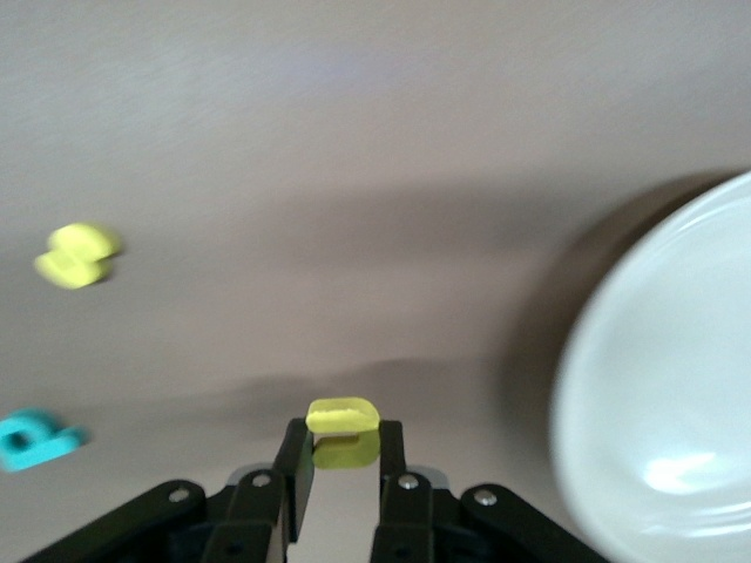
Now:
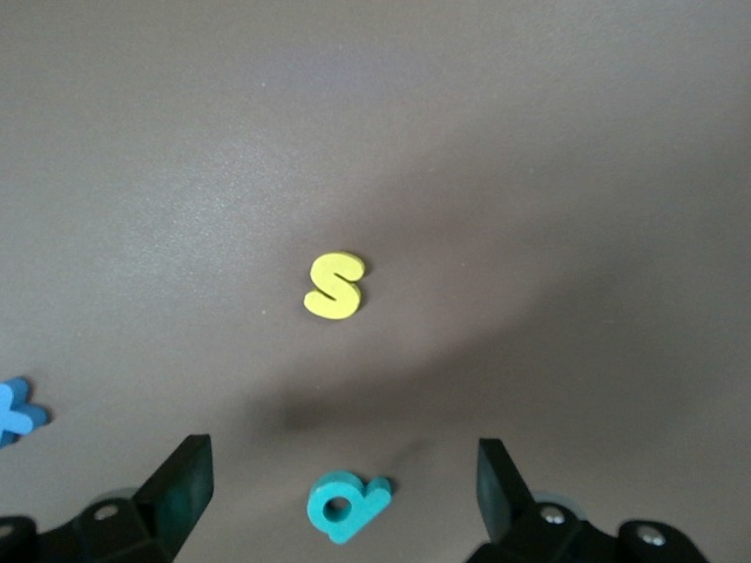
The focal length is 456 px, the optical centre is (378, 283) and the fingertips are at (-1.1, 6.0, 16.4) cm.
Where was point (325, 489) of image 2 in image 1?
[8, 423]
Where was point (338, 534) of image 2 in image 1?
[14, 462]
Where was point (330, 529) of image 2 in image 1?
[6, 457]
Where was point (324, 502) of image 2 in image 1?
[5, 433]
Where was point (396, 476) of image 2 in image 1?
[92, 432]
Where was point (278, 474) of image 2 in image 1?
out of view
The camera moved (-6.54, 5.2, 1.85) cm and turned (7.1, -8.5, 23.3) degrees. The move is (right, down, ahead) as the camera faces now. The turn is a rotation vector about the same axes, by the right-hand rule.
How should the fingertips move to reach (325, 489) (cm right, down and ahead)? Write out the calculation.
In image 1: (8, 423)
Lens distortion: small
Without the rotation = (8, 423) rotated by (-7.1, 8.5, -23.3) degrees = (179, 591)
Parallax in x = 179 - 325 = -146 px
Pixels from centre = 179 - 378 = -199 px
Depth = (focal length * move right - pixels from centre * move ahead) / parallax = (456 * (-6.54) - (-199) * 1.85) / (-146) = (-2982.24 - (-368.15)) / (-146) = -2614.09 / (-146) = 17.9 cm
Right of the camera = (x - centre x) * depth / focal length = (325 - 378) * 17.9 / 456 = -2.1 cm
Down from the camera = (y - centre y) * depth / focal length = (489 - 283) * 17.9 / 456 = 8.1 cm
From the fingertips = (right, down, depth) - fingertips = (-2.1, 8.1, 17.9) - (-1.1, 6.0, 16.4) = (-1.0, 2.1, 1.5) cm
Would closing now pinch that exact spot? no
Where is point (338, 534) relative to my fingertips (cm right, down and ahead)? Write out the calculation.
In image 1: (14, 462)
Lens distortion: small
Without the rotation = (14, 462) rotated by (-7.1, 8.5, -23.3) degrees = (196, 627)
Parallax in x = 196 - 338 = -142 px
Pixels from centre = 196 - 378 = -182 px
Depth = (focal length * move right - pixels from centre * move ahead) / parallax = (456 * (-6.54) - (-182) * 1.85) / (-142) = (-2982.24 - (-336.7)) / (-142) = -2645.54 / (-142) = 18.6 cm
Right of the camera ~ -1.6 cm
Down from the camera ~ 10.4 cm
From the fingertips = (right, down, depth) - fingertips = (-1.6, 10.4, 18.6) - (-1.1, 6.0, 16.4) = (-0.5, 4.4, 2.2) cm
Would closing now pinch that exact spot? no
